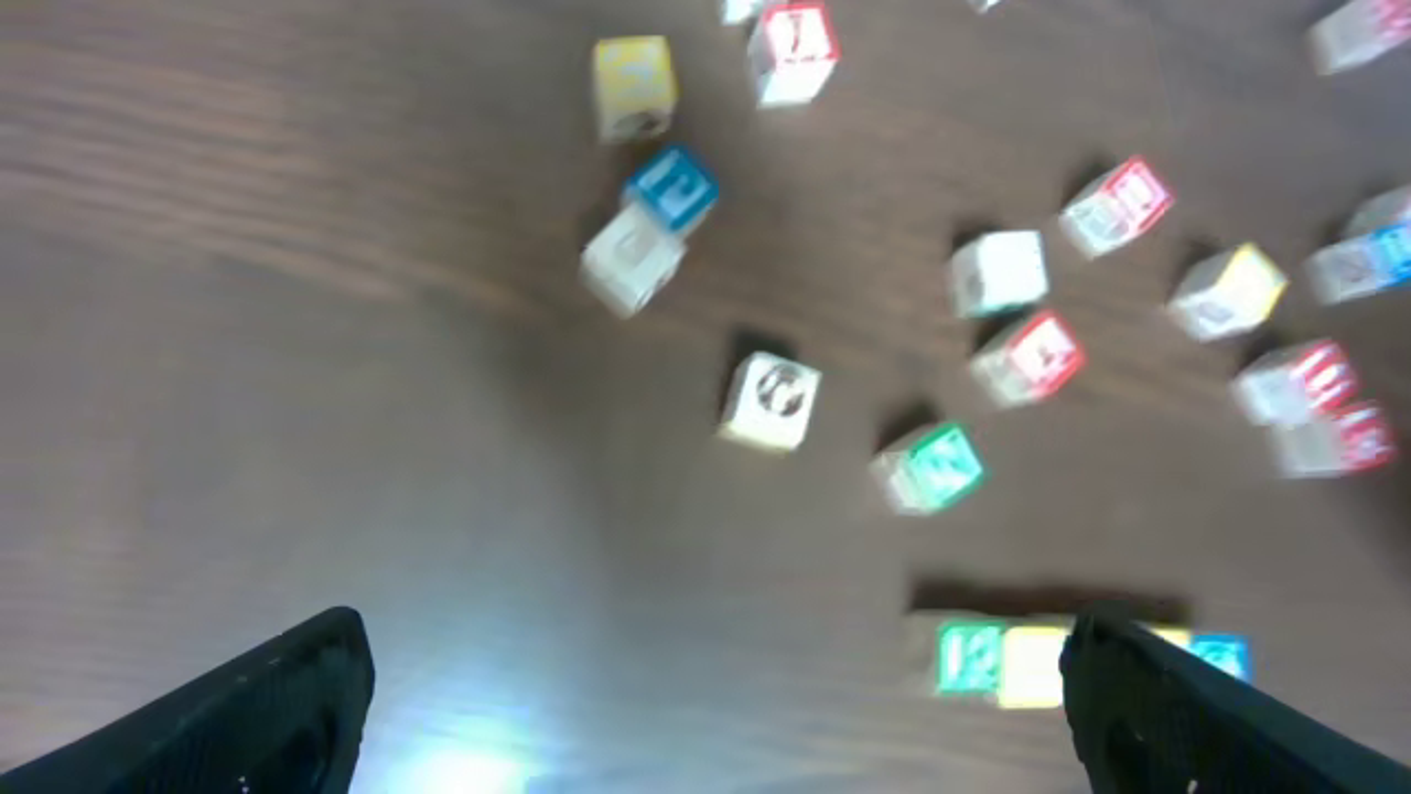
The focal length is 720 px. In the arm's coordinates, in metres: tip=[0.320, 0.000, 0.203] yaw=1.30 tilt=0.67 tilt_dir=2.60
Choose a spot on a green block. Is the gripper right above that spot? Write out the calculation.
Green block: pixel (966, 638)
Spot straight below the gripper: (602, 568)
Gap right in the image ≈ 0.150 m
Gap up in the image ≈ -0.027 m
Image right, in the arm's axes = (cos(yaw), sin(yaw)) = (cos(1.30), sin(1.30)) = (0.267, 0.964)
Image up, in the arm's axes = (-sin(yaw), cos(yaw)) = (-0.964, 0.267)
Move = gap right × image right + gap up × image up = 0.150 × (0.267, 0.964) + (-0.027) × (-0.964, 0.267) = (0.066, 0.137) m
Goal = tip + move = (0.320, 0.000) + (0.066, 0.137) = (0.386, 0.137) m
Length of the move = √(0.066² + 0.137²) = 0.152 m
Lined up (within 0.02 m)? 0.152 ≥ 0.02, so no
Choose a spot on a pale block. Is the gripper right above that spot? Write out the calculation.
Pale block: pixel (777, 384)
Spot straight below the gripper: (602, 568)
Gap right in the image ≈ 0.066 m
Gap up in the image ≈ 0.075 m
Image right, in the arm's axes = (cos(yaw), sin(yaw)) = (cos(1.30), sin(1.30)) = (0.267, 0.964)
Image up, in the arm's axes = (-sin(yaw), cos(yaw)) = (-0.964, 0.267)
Move = gap right × image right + gap up × image up = 0.066 × (0.267, 0.964) + 0.075 × (-0.964, 0.267) = (-0.055, 0.084) m
Goal = tip + move = (0.320, 0.000) + (-0.055, 0.084) = (0.265, 0.084) m
Length of the move = √((-0.055)² + 0.084²) = 0.100 m
Lined up (within 0.02 m)? 0.100 ≥ 0.02, so no
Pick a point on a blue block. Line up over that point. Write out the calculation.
Blue block: pixel (673, 188)
Spot straight below the gripper: (602, 568)
Gap right in the image ≈ 0.021 m
Gap up in the image ≈ 0.155 m
Image right, in the arm's axes = (cos(yaw), sin(yaw)) = (cos(1.30), sin(1.30)) = (0.267, 0.964)
Image up, in the arm's axes = (-sin(yaw), cos(yaw)) = (-0.964, 0.267)
Move = gap right × image right + gap up × image up = 0.021 × (0.267, 0.964) + 0.155 × (-0.964, 0.267) = (-0.144, 0.062) m
Goal = tip + move = (0.320, 0.000) + (-0.144, 0.062) = (0.176, 0.062) m
Length of the move = √((-0.144)² + 0.062²) = 0.157 m
Lined up to begin with (within 0.02 m)? 0.157 ≥ 0.02, so no
